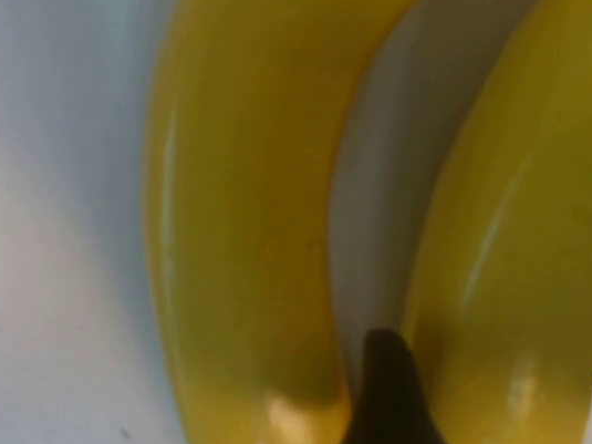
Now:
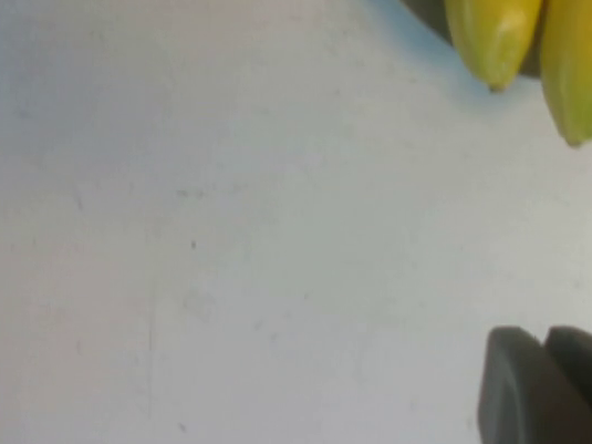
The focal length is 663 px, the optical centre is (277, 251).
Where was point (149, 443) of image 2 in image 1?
out of view
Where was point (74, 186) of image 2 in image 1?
out of view
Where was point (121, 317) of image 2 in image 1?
out of view
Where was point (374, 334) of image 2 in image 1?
out of view
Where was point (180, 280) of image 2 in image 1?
out of view
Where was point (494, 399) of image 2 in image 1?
on the gripper
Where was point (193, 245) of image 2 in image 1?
out of view
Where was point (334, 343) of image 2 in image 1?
out of view
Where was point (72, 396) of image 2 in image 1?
out of view
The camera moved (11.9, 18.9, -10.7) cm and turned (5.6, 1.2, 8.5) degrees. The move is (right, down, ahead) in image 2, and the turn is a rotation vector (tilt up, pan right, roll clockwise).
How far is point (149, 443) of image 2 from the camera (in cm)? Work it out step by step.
Same point in image 1: out of view, so can't triangulate
Depth: about 31.7 cm
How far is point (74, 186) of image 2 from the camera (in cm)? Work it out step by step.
Same point in image 1: out of view, so can't triangulate
Depth: about 29.3 cm
